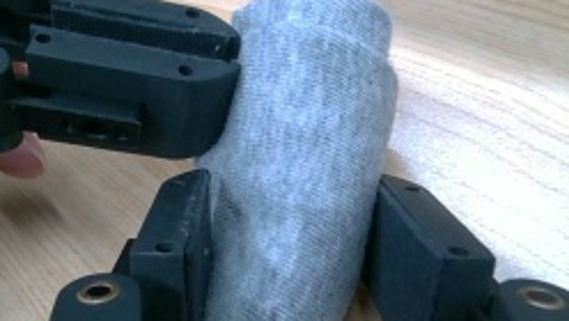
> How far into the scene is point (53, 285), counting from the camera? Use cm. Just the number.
13.6
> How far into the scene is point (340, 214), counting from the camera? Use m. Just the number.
0.085
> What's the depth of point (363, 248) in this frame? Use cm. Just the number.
9.1
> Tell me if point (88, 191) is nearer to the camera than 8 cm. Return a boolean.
false
